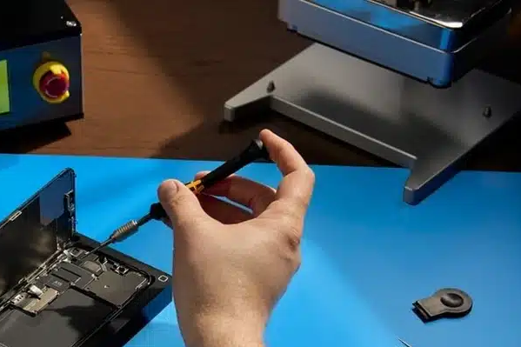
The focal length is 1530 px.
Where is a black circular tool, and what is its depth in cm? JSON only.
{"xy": [444, 305], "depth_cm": 97.0}
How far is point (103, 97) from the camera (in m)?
1.156
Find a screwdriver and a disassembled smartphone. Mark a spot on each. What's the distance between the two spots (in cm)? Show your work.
Screwdriver: at (195, 186), depth ≈ 98.1 cm
Disassembled smartphone: at (40, 307), depth ≈ 95.3 cm
Offset in the image plane ≈ 12.4 cm
Depth offset = 98.1 - 95.3 = 2.8 cm
Total distance = √(offset in the image plane² + depth offset²) = √(12.4² + 2.8²) = 12.7 cm
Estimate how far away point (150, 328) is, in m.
0.964
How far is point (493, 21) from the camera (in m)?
1.038
